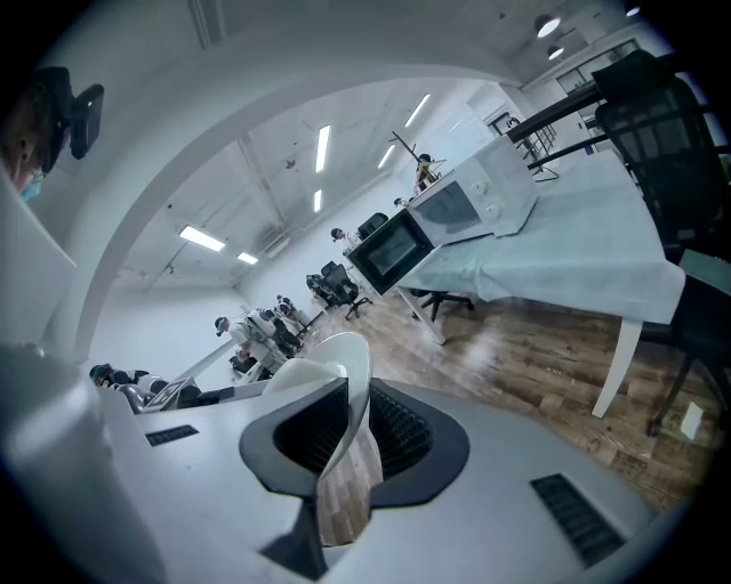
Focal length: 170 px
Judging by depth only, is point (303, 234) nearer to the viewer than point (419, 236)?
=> No
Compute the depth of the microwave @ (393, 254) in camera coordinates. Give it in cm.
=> Depth: 76.1 centimetres.
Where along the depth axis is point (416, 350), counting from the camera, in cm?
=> 144.9 centimetres, roughly.
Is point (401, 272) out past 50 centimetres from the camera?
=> Yes
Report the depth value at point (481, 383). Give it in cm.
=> It's about 81.5 centimetres away.
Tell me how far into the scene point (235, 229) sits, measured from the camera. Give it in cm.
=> Its depth is about 356.6 centimetres.
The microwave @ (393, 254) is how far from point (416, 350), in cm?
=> Approximately 102.5 centimetres.
